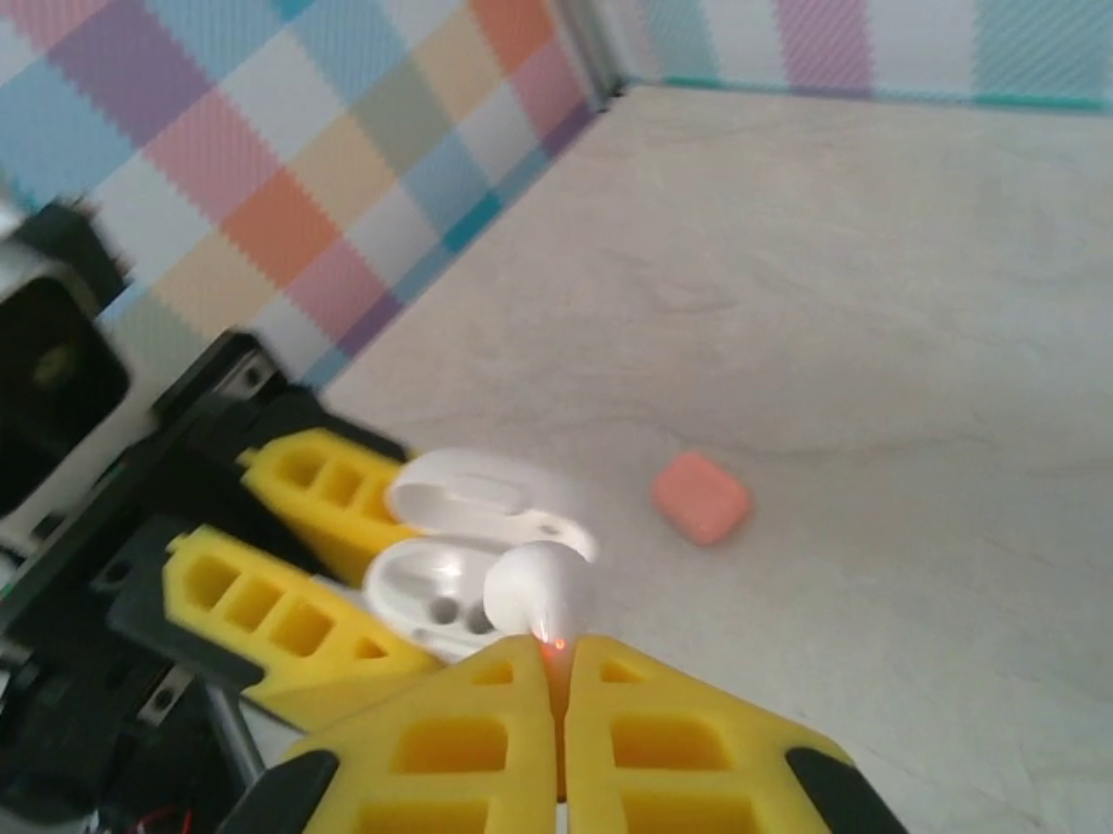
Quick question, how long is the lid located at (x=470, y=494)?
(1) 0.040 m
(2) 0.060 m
1
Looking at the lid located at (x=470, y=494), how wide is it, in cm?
1.8 cm
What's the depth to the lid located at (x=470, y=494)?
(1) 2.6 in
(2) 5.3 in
2
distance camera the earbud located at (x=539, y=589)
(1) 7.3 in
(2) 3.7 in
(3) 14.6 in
2
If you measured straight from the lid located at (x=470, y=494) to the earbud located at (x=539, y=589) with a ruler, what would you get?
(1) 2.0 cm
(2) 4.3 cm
2
